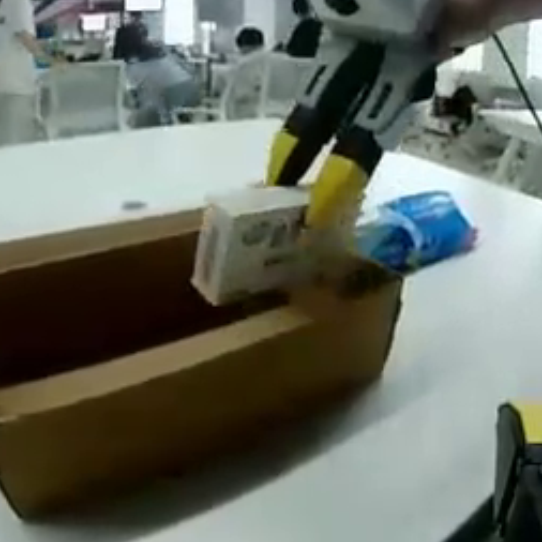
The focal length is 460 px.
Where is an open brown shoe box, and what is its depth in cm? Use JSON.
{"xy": [172, 341], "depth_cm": 38.2}
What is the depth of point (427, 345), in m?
0.374
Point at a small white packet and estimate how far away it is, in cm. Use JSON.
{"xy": [251, 243], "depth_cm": 26.1}
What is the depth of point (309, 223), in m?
0.273
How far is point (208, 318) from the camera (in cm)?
40.6
